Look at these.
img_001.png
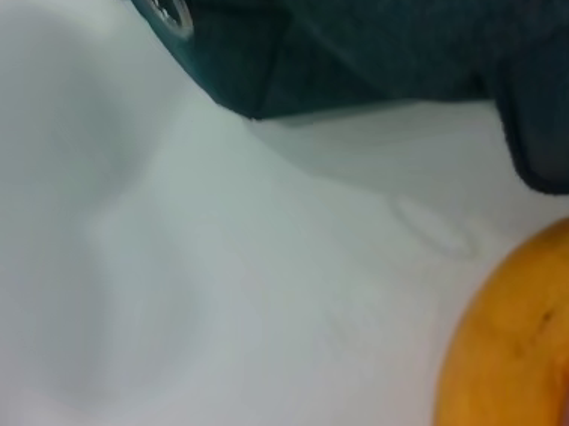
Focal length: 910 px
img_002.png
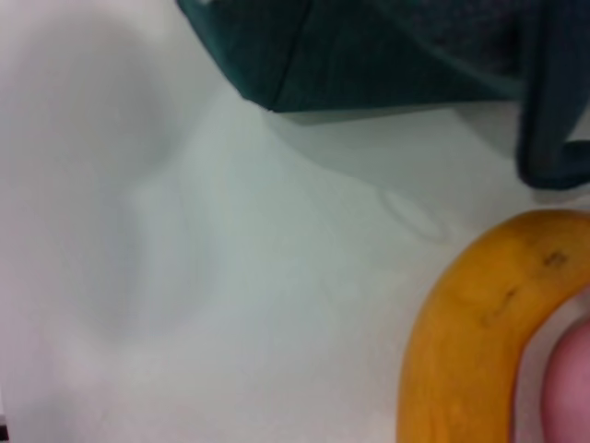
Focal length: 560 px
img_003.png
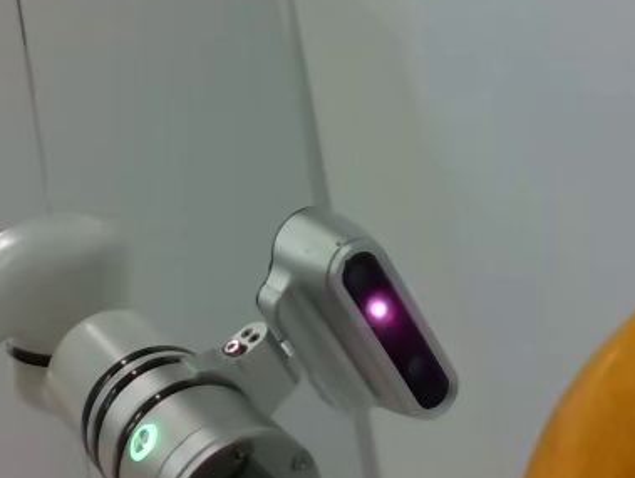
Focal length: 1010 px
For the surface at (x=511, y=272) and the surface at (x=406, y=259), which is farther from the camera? The surface at (x=406, y=259).
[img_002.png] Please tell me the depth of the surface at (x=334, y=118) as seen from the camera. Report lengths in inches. 9.4 inches.
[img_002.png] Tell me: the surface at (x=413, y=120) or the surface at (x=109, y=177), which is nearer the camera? The surface at (x=413, y=120).
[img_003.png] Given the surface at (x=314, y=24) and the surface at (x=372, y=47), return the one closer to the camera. The surface at (x=372, y=47).
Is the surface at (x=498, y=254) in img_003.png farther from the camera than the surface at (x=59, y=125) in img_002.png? Yes.
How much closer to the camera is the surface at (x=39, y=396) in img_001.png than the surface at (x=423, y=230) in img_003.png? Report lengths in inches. 25.8 inches.
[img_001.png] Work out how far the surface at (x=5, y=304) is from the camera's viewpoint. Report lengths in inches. 13.7 inches.
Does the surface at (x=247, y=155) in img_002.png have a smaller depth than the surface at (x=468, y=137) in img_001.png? Yes.
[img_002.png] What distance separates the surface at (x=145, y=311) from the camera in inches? 9.8 inches.
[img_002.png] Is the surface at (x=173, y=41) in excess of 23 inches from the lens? No.
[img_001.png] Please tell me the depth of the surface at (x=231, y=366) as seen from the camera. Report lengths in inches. 12.3 inches.
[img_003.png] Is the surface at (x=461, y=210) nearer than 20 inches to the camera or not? No.
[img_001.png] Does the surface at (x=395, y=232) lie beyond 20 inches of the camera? No.
